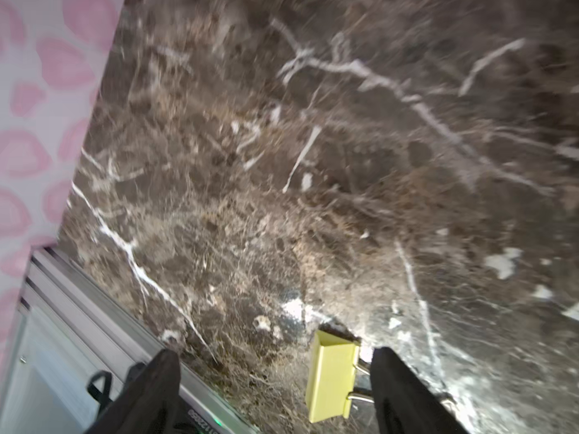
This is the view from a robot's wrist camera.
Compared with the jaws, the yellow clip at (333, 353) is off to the right.
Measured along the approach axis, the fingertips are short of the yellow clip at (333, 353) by 7 centimeters.
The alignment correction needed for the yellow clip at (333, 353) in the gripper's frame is 4 centimeters to the right and 8 centimeters down.
